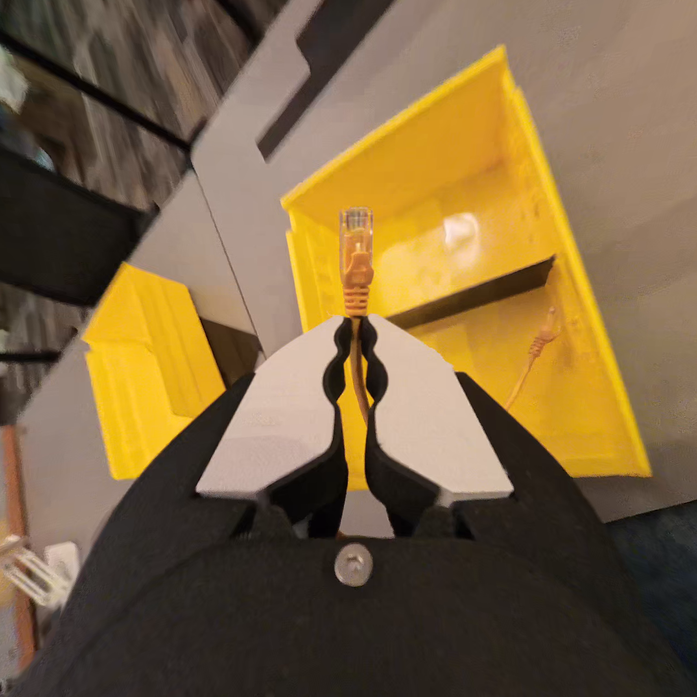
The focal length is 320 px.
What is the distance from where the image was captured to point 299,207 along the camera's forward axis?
0.324 meters

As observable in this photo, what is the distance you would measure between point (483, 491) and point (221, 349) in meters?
0.544

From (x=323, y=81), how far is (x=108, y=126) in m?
3.130

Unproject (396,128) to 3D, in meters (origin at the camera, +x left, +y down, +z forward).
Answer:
(-0.040, -0.181, 0.257)

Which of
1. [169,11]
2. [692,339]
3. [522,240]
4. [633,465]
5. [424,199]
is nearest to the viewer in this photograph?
[633,465]

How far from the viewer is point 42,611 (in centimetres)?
97.5

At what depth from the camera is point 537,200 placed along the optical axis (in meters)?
0.220

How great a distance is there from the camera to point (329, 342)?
10.8cm

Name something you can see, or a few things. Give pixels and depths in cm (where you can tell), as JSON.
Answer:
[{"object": "yellow bin", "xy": [490, 220], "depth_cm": 30.5}, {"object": "black divider", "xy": [482, 294], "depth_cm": 26.9}, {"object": "orange ethernet cord", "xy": [359, 375]}]

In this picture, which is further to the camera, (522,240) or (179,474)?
(522,240)

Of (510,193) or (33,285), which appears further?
(33,285)

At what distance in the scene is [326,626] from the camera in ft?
0.143

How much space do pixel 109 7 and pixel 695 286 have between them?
428.2 centimetres

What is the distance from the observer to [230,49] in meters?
1.699

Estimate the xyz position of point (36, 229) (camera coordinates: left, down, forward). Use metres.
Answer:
(0.858, -0.330, 0.895)

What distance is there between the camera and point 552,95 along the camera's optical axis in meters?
0.280

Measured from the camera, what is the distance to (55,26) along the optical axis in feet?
11.003
